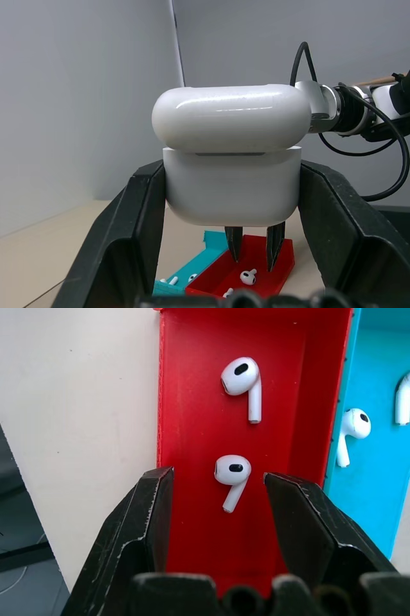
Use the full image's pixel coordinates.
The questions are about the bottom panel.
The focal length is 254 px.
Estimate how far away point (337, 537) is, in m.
0.061
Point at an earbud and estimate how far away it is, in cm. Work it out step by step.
Location: (231, 476)
Edge pixels: (214, 476), (244, 488)
Apparent size = √((244 - 214)² + (488 - 476)²) = 32 px
Real size ≈ 1.7 cm
Distance = focal length · real size / apparent size = 254 · 1.7 / 32 = 13.5 cm
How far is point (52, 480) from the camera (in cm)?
12.9
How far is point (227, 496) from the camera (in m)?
0.134
